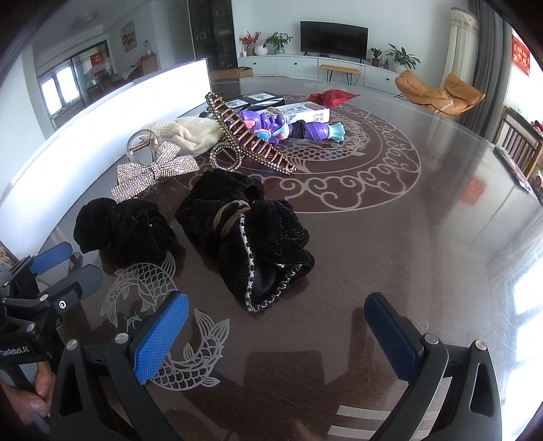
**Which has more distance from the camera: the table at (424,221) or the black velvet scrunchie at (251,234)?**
table

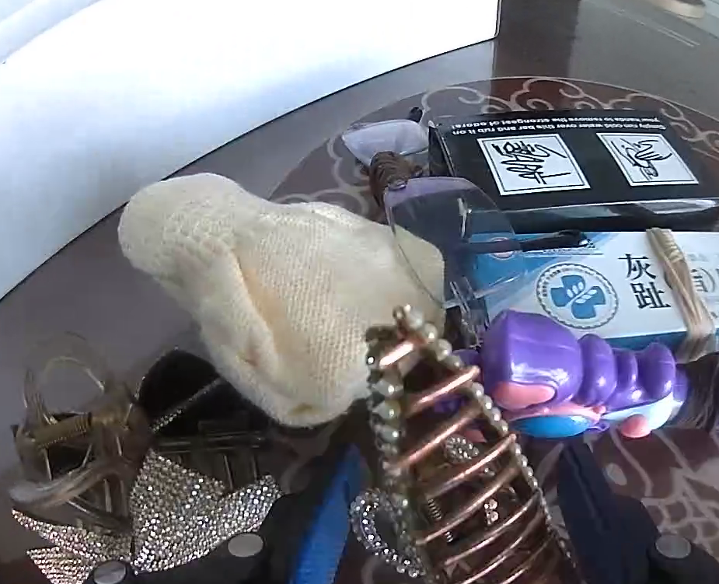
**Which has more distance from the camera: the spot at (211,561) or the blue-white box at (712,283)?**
blue-white box at (712,283)

